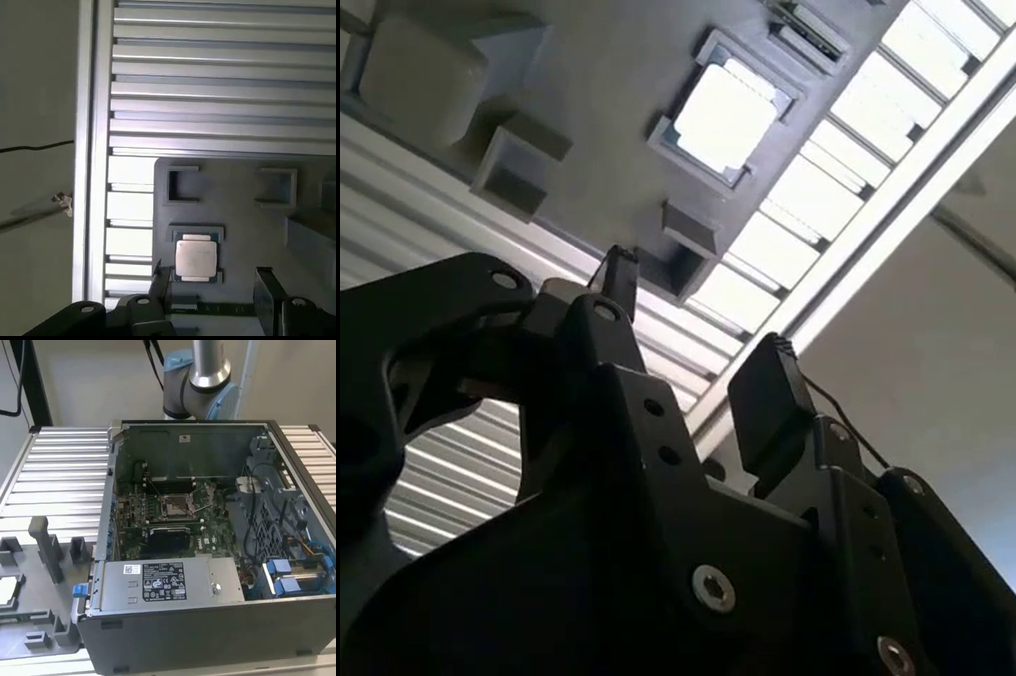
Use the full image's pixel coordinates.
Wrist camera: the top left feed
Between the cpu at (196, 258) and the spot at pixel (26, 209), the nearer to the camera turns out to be the cpu at (196, 258).
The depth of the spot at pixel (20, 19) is 1232 mm.
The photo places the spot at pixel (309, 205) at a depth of 330 mm.
